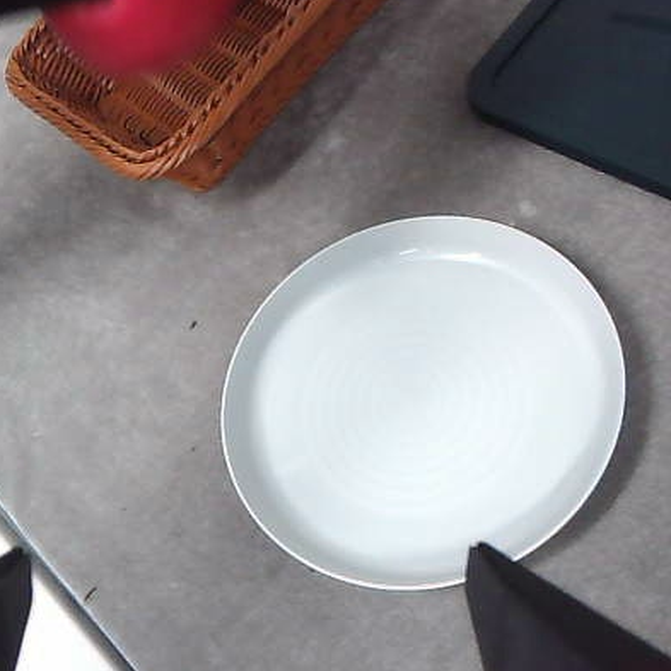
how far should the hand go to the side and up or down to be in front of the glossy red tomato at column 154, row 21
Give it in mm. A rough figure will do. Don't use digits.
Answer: left by thirty millimetres, up by ninety-one millimetres
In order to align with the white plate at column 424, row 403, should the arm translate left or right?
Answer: right
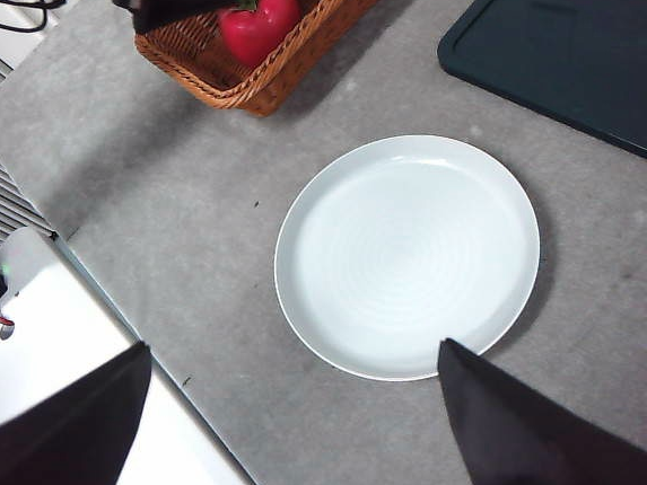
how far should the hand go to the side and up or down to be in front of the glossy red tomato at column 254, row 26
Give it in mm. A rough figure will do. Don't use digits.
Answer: left by thirty-five millimetres, up by eighty millimetres
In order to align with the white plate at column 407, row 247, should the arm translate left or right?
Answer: right
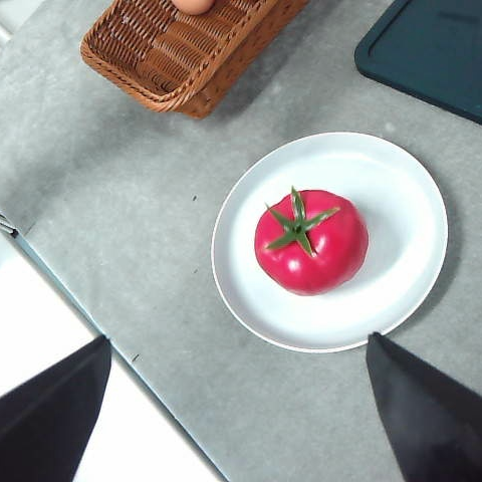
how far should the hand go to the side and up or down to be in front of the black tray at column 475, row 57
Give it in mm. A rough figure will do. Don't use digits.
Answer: right by one hundred ninety-four millimetres, up by seventy-six millimetres
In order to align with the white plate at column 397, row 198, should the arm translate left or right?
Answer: right
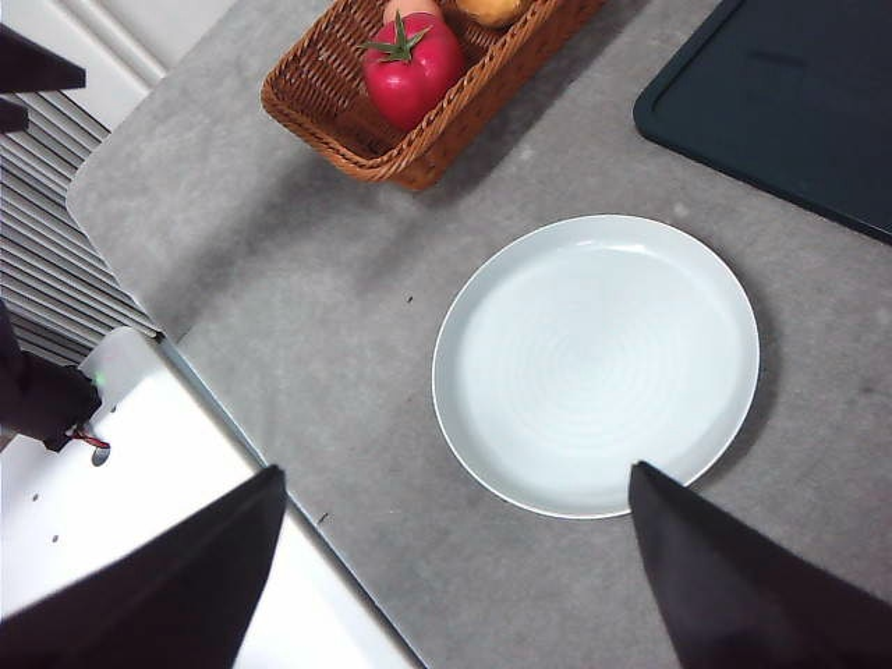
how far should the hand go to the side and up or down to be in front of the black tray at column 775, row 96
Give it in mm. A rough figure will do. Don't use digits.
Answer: right by one hundred ninety-eight millimetres, up by sixty-seven millimetres
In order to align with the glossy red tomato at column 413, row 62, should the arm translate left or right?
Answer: left
